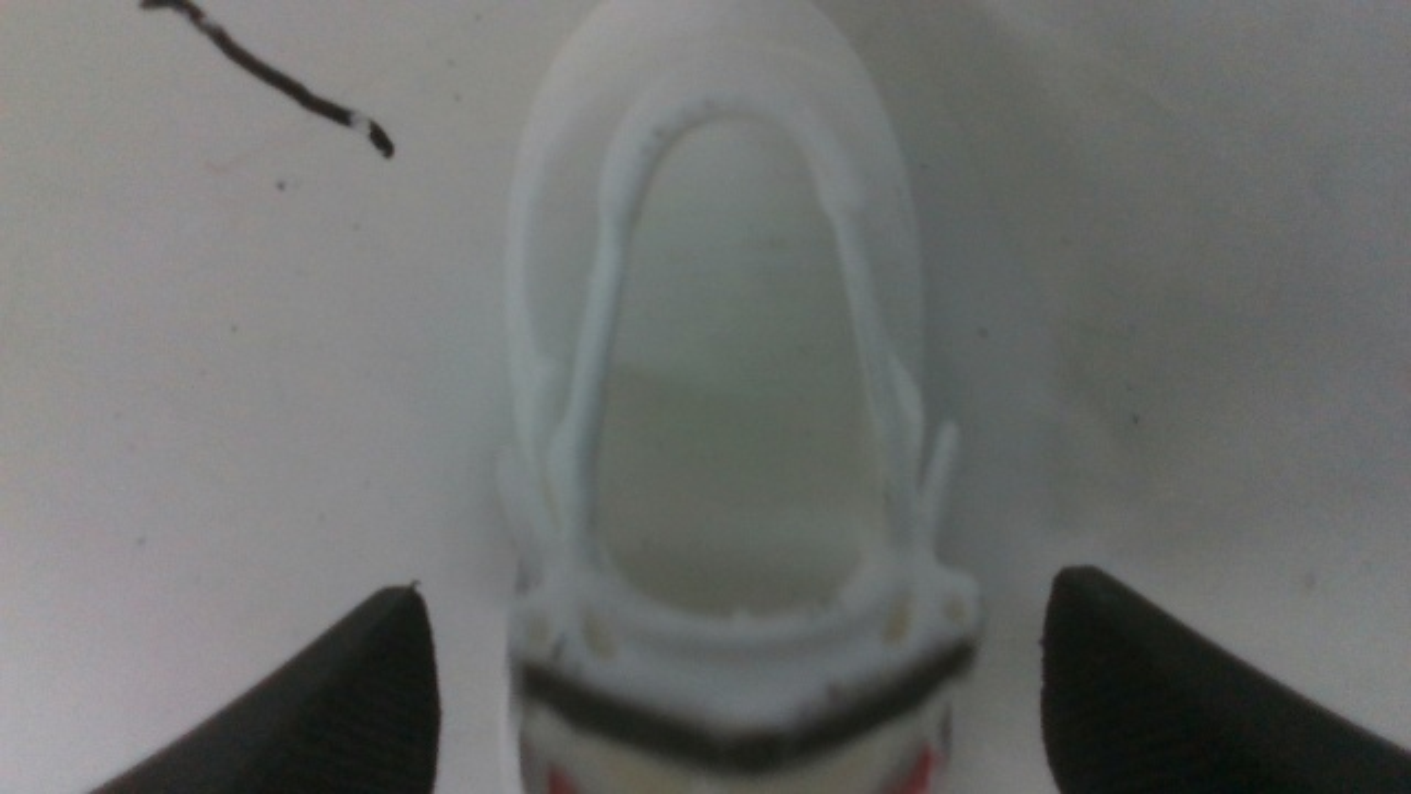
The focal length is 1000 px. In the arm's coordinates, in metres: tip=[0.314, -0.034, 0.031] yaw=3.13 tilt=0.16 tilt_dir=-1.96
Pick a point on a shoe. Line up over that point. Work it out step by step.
Shoe: at (728, 420)
Going straight down, the gripper lands at: (747, 641)
Error right in the picture: about 0.000 m
Error up in the picture: about 0.023 m
Picture right, in the arm's axes = (cos(yaw), sin(yaw)) = (cos(3.13), sin(3.13)) = (-1.000, 0.012)
Picture up, in the arm's axes = (-sin(yaw), cos(yaw)) = (-0.012, -1.000)
Move = error right * picture right + error up * picture up = 0.000 * (-1.000, 0.012) + 0.023 * (-0.012, -1.000) = (0.000, -0.023) m
New position = tip + move = (0.314, -0.034) + (0.000, -0.023) = (0.314, -0.057) m
Distance to move = sqrt(0.000^2 + (-0.023)^2) = 0.023 m
Lined up to begin with (within 0.02 m)? 0.023 >= 0.02, so no
